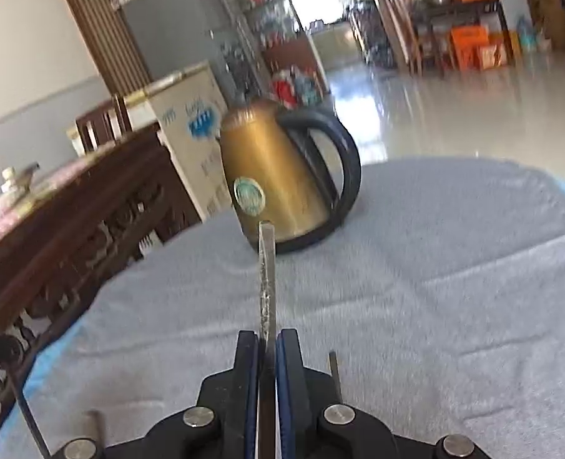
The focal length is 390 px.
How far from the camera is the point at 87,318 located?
1.946ft

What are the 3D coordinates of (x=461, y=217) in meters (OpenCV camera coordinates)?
(0.238, -0.018, 0.471)

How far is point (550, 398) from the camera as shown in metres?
0.23

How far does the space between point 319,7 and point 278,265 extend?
183.19 inches

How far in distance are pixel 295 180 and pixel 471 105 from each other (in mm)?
2642

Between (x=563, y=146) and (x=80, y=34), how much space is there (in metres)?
3.07

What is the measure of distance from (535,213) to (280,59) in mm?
4332

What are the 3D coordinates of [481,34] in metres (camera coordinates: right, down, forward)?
(2.075, -2.017, 3.207)

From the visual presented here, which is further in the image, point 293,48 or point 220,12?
point 293,48

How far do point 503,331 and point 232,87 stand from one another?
283.6 centimetres

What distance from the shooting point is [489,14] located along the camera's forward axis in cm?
310.6

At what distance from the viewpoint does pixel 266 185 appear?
51.3 cm

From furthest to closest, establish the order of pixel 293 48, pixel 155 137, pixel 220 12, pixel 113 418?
1. pixel 293 48
2. pixel 220 12
3. pixel 155 137
4. pixel 113 418

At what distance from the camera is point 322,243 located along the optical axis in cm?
53.8

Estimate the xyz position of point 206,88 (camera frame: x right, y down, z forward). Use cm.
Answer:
(-49.3, -94.1, 239.9)

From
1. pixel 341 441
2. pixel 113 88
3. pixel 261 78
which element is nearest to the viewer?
pixel 341 441

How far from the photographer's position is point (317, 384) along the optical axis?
0.307 feet

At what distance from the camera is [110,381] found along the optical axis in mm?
433

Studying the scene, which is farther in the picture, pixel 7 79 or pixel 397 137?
pixel 397 137

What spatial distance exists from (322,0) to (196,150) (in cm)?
333.0

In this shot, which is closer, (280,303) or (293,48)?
(280,303)

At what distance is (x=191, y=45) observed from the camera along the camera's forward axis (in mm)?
2688

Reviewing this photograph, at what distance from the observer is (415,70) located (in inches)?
157.04
